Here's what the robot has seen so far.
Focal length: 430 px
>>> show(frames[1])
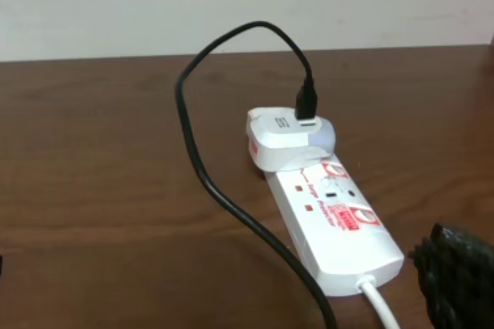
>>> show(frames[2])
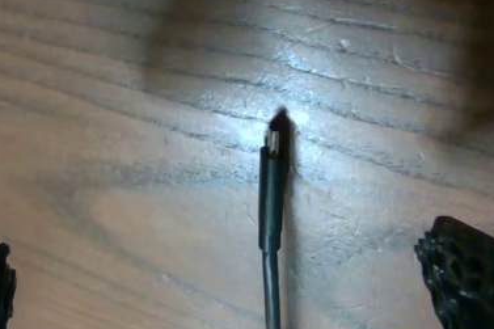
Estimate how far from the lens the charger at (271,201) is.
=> About 12.4 cm
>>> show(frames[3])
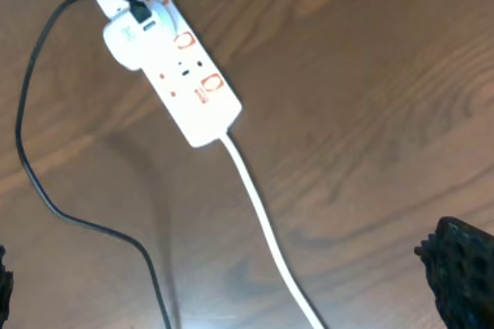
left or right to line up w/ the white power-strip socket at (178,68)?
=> Left
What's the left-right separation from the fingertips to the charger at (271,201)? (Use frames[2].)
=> Right: 2.1 cm
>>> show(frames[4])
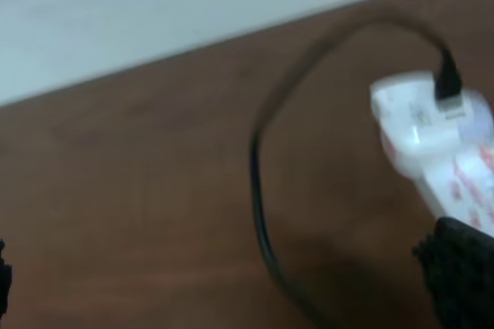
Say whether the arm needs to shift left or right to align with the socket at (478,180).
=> Right
